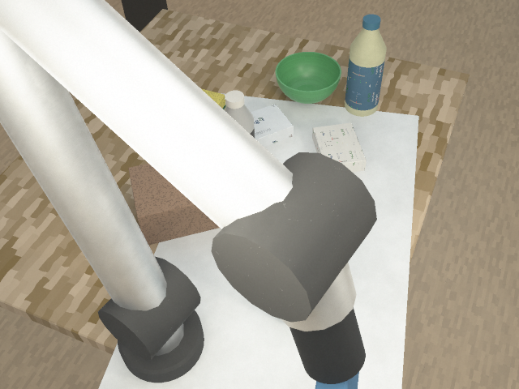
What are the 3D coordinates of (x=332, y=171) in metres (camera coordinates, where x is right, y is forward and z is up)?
(0.053, 0.418, 0.017)

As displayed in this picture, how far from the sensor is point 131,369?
2.488 feet

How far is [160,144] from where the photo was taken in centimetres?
39.7

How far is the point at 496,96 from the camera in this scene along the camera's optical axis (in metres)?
2.41

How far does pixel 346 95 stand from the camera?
1093 mm

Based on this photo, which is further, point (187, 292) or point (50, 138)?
point (187, 292)

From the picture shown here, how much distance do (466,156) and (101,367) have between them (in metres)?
1.50

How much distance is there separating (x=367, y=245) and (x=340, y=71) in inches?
14.83

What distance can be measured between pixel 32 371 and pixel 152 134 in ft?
4.98

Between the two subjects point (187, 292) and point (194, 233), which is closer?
point (187, 292)

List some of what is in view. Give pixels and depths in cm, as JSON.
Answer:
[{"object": "bottle", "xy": [366, 69], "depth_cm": 101.8}, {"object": "box", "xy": [340, 145], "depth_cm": 101.3}]

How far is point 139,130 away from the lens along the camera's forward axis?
39.8cm

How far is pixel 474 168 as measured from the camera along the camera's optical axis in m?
2.14

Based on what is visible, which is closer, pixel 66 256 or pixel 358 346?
pixel 358 346

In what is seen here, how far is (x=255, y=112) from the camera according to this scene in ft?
3.54

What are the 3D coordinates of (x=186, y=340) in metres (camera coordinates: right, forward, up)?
(-0.098, 0.768, -0.196)

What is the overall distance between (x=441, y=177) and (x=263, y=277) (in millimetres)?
1845

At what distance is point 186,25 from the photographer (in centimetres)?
133.3
